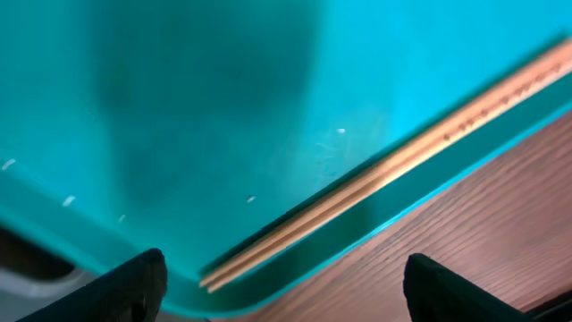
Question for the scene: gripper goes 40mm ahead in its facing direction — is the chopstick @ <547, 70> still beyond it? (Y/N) Y
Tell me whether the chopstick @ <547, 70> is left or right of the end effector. Right
